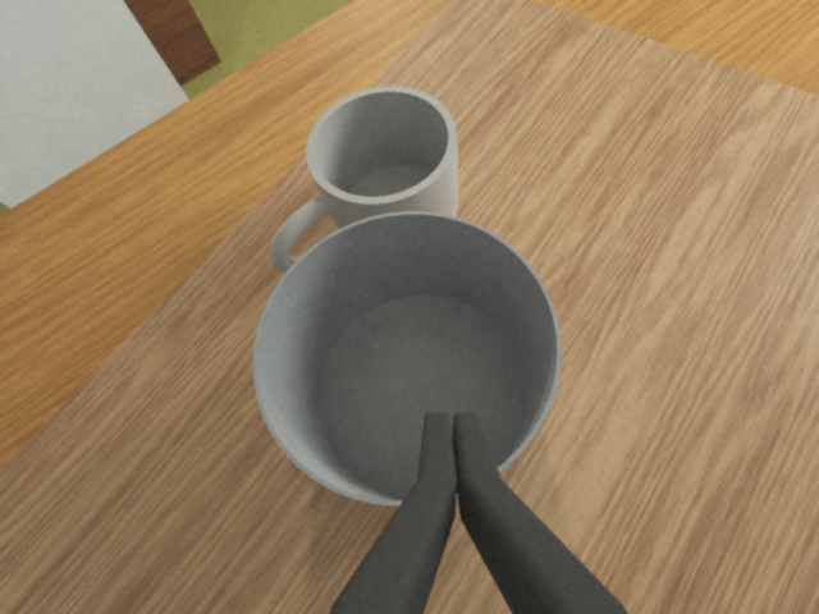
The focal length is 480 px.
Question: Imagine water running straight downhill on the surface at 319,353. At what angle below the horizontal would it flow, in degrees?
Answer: 87 deg

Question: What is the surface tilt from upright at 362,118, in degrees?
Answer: 1 deg

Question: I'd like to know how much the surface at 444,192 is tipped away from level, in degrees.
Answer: 89 deg

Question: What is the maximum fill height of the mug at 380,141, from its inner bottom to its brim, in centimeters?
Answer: 5.6 cm

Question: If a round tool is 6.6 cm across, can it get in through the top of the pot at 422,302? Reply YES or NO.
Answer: YES

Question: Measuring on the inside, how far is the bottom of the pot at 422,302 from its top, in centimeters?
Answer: 7.3 cm

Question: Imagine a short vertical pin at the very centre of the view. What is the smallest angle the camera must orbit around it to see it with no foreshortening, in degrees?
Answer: 65 deg

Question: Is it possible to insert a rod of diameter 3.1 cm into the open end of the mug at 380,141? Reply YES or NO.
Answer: YES

